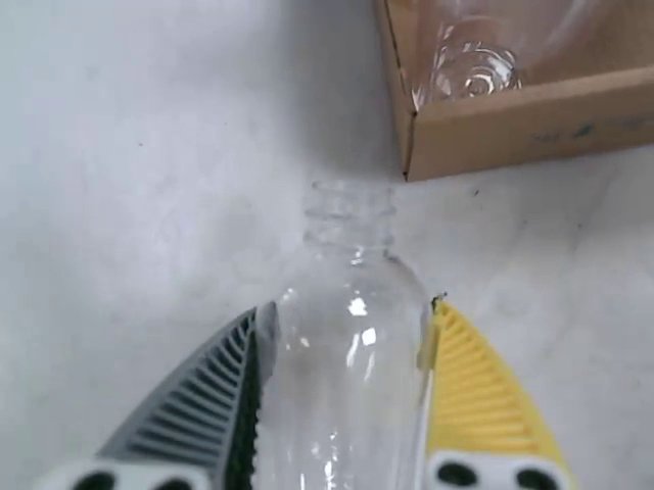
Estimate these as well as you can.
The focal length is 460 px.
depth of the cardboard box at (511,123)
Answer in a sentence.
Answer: From the viewpoint of this photo, the cardboard box at (511,123) is 13.0 cm away.
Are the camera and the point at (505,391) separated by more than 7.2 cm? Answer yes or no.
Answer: Yes.
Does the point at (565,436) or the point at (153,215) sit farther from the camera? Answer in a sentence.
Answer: When the point at (565,436) and the point at (153,215) are compared by camera distance, the farther is the point at (153,215).
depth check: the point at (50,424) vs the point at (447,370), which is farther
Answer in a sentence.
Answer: Of the point at (50,424) and the point at (447,370), the one sitting further away is the point at (50,424).
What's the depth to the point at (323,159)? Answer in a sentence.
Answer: By my estimate, the point at (323,159) is 17.1 cm from the camera.
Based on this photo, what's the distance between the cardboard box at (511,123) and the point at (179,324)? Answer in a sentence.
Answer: The actual distance between the cardboard box at (511,123) and the point at (179,324) is close to 12.9 cm.
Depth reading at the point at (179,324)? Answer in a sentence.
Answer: Measured from the camera, the point at (179,324) is 16.7 cm away.
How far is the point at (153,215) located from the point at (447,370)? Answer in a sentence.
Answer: In the real scene, the point at (153,215) and the point at (447,370) are separated by 12.6 cm, point to point.
